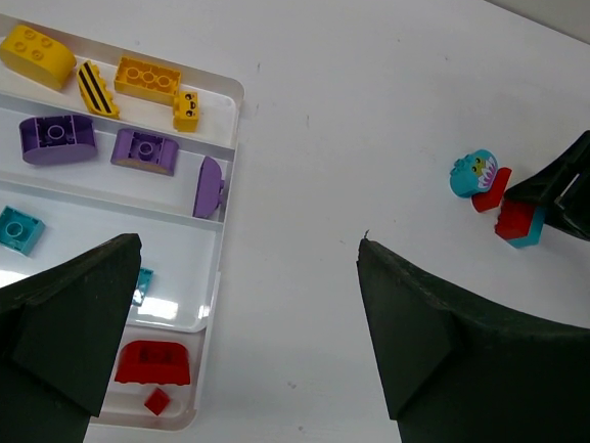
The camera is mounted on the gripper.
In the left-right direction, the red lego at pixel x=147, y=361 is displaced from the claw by 91 millimetres to the left.
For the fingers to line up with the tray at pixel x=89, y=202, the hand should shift 158 millimetres to the left.
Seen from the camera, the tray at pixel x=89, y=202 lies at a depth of 375 millimetres.
